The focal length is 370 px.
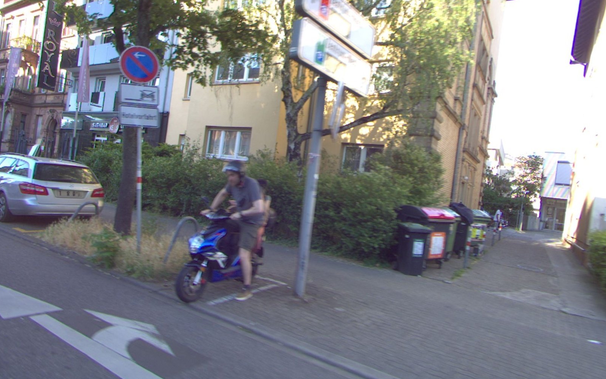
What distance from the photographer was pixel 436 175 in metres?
10.9

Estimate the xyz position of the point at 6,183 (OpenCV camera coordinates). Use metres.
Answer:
(-6.52, -0.12, 8.39)

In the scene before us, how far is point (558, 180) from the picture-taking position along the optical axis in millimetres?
35810

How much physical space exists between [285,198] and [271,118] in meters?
5.00

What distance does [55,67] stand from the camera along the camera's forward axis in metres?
25.1

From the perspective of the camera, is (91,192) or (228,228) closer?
(228,228)

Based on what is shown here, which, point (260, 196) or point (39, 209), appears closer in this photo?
point (260, 196)

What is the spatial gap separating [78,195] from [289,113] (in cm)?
614

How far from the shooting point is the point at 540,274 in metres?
10.3

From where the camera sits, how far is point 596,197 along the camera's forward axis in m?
11.9

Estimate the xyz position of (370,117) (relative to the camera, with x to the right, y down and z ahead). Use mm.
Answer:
(2087, -2129, 11474)

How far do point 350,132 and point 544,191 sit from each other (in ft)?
103

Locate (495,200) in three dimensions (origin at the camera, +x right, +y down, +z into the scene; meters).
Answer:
(19.25, 1.08, 36.78)

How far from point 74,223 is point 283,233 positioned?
5.27 meters

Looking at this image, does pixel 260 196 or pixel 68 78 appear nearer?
pixel 260 196

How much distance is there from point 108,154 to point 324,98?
1329cm

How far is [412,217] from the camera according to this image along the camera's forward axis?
8.55 m

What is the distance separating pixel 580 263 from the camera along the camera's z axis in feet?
44.2

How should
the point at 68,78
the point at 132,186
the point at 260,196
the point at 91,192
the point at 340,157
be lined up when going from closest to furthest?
the point at 260,196 < the point at 132,186 < the point at 91,192 < the point at 340,157 < the point at 68,78

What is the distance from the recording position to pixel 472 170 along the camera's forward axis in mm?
19084

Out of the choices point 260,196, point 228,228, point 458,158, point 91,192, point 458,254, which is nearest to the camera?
point 260,196

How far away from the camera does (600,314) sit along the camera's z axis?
675cm

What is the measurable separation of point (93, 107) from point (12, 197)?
60.4ft
